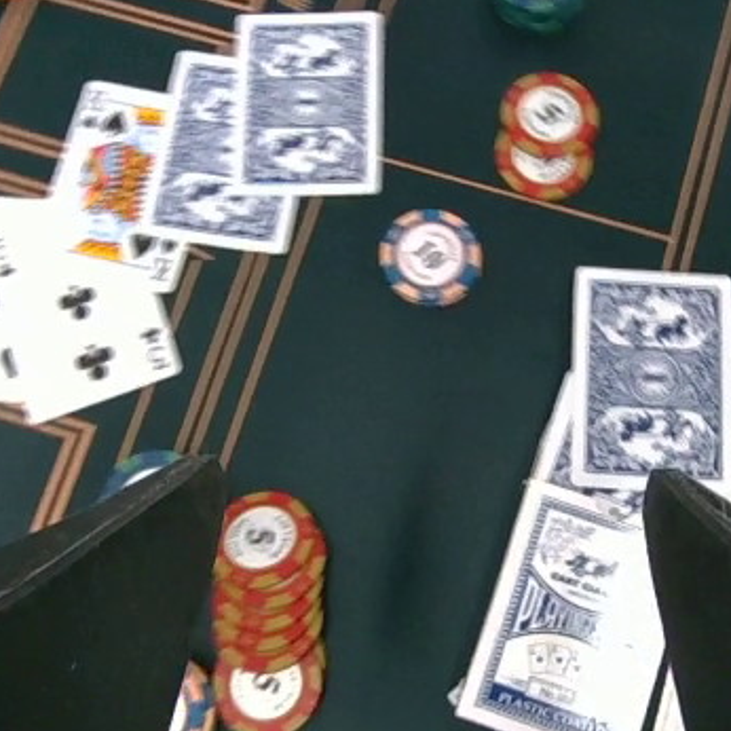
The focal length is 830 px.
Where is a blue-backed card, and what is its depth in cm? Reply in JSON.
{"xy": [651, 330], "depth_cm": 32.9}
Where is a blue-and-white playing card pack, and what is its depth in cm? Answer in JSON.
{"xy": [560, 675], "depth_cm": 30.0}
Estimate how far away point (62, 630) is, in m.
0.092
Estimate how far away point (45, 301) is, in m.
0.345
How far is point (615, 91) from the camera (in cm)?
36.5
